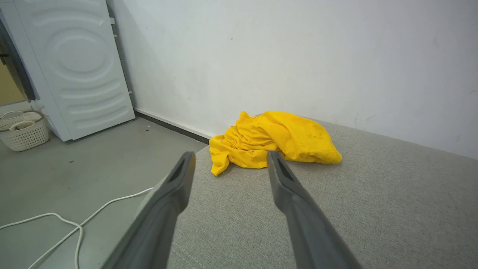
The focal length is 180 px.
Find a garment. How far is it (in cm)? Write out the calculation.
Pixel: (278, 131)
Opposite edges: (209, 145), (328, 133)
Apparent size = √((328 - 209)² + (145 - 133)²) = 120 px
Real size ≈ 24.5 cm
Depth = focal length · real size / apparent size = 180 · 24.5 / 120 = 36.8 cm
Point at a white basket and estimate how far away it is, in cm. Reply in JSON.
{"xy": [34, 132], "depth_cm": 112.1}
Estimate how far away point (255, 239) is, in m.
0.243
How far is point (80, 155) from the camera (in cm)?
108.8
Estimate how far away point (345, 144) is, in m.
0.398
